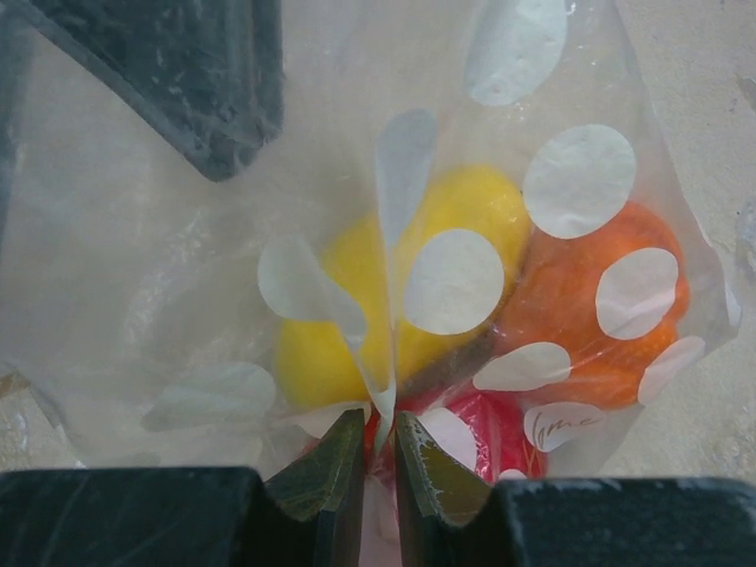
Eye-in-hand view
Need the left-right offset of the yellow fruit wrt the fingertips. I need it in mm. right by 26 millimeters
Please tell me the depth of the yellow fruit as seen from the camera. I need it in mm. ~138 millimeters
